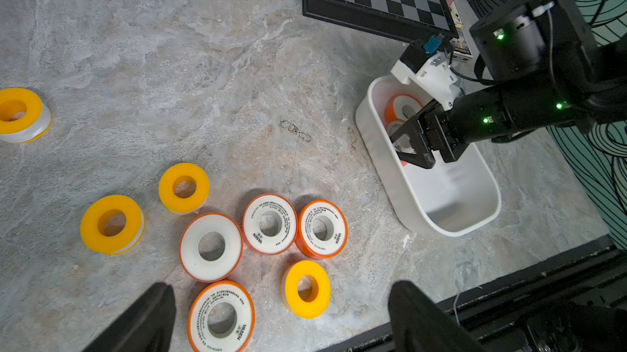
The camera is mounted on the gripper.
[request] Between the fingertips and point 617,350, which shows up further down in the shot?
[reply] Point 617,350.
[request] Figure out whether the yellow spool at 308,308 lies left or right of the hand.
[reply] Right.
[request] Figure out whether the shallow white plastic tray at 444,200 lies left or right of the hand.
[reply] Right.
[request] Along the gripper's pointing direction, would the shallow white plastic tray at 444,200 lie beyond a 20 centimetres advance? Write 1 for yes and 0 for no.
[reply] 1
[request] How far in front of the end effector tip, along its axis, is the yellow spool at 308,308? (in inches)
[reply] Approx. 4.9 inches.
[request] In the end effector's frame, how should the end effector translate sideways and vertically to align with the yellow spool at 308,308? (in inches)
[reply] Right by 1.2 inches; down by 8.1 inches.
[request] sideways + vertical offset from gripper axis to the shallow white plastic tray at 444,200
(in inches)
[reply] Right by 10.7 inches; down by 7.1 inches.
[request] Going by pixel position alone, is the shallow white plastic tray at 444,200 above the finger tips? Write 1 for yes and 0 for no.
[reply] 1.
